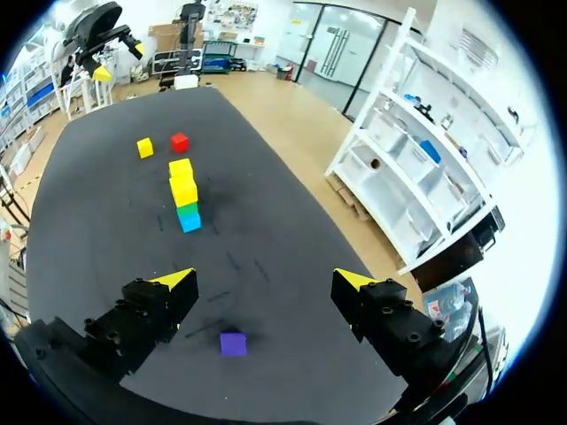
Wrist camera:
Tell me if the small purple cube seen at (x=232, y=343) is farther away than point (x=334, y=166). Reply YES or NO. NO.
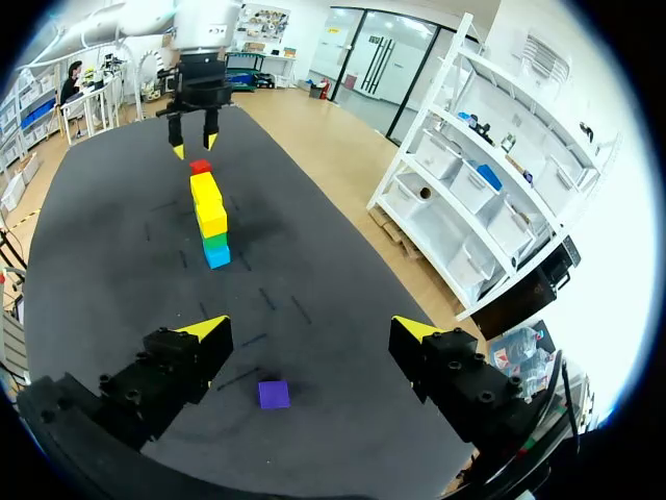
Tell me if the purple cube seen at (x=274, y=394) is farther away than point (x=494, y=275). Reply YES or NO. NO.
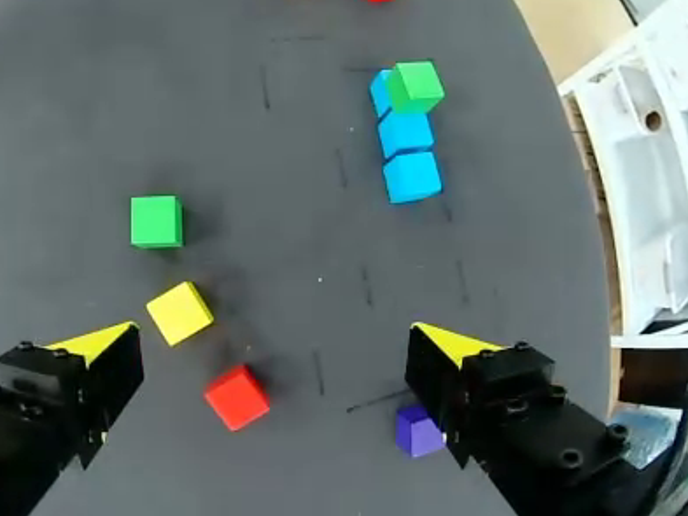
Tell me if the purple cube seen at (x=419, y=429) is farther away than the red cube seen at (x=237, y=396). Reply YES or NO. YES.
